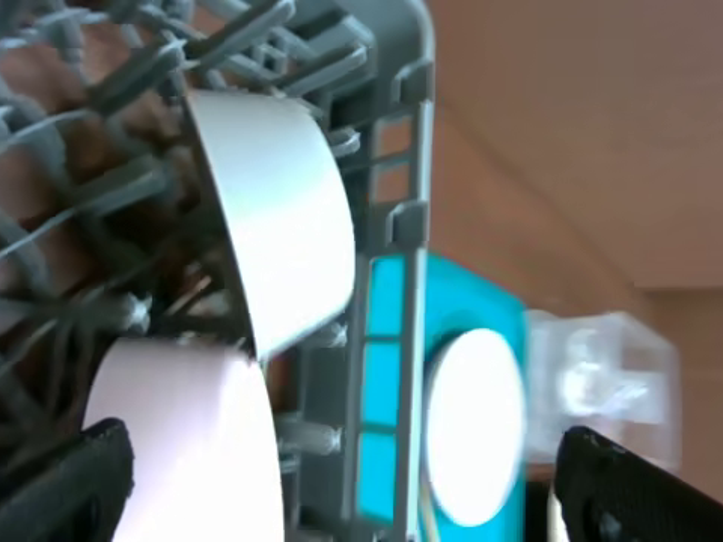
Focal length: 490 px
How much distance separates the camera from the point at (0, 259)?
20.6 cm
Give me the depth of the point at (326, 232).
18.5 cm
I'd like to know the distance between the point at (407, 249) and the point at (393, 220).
2.3 cm
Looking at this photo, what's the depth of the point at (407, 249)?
29.5 cm
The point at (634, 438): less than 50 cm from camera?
no
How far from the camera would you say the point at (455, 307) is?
50.5 cm
